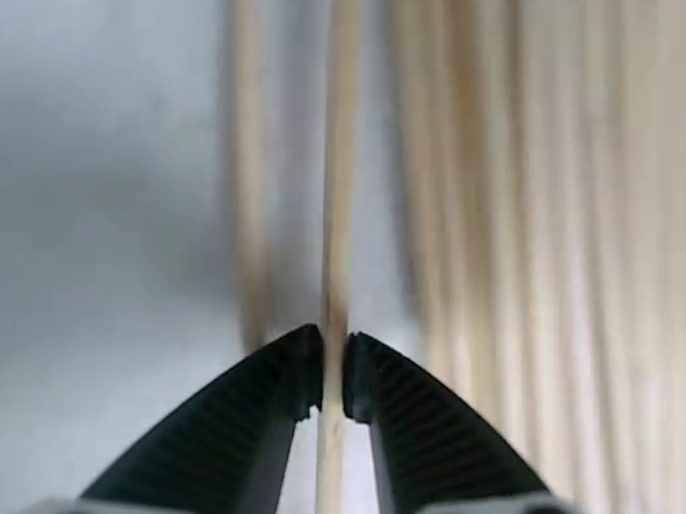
Is it more than 7 inches from the camera to the stick located at 341,137? no
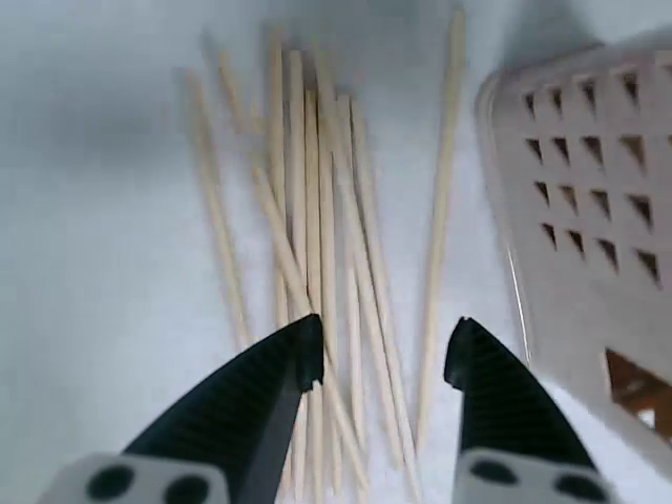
Is it more than 20 inches from the camera to the loose wooden chopsticks located at 315,242? no
